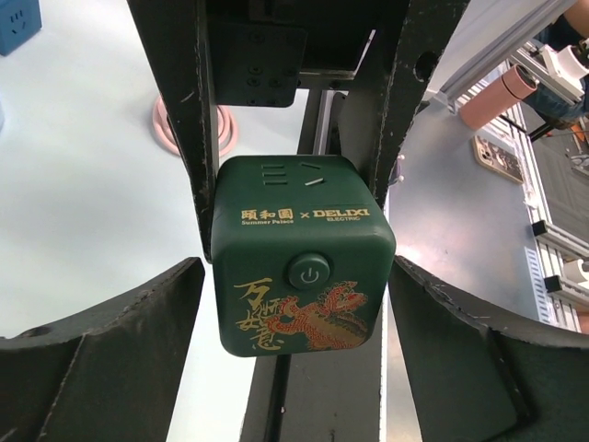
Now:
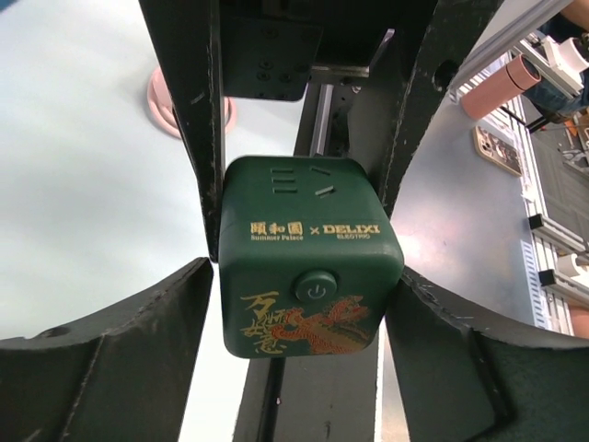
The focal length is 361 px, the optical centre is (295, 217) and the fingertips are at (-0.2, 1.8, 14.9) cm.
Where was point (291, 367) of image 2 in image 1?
[294, 377]
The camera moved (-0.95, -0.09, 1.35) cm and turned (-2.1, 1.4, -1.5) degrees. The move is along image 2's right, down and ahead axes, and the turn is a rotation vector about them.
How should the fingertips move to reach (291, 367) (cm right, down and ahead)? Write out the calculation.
Match in image 1: (294, 377)
Lens distortion: small, but there's too little parallax to triangulate reliably
Depth by eye ≈ 36.0 cm
Right of the camera ≈ -0.4 cm
Down from the camera ≈ 15.2 cm
Offset = (right, down, depth) − fingertips = (-0.4, 15.2, 36.0) − (-0.2, 1.8, 14.9) = (-0.2, 13.4, 21.1) cm
Would closing now pinch that exact spot? no
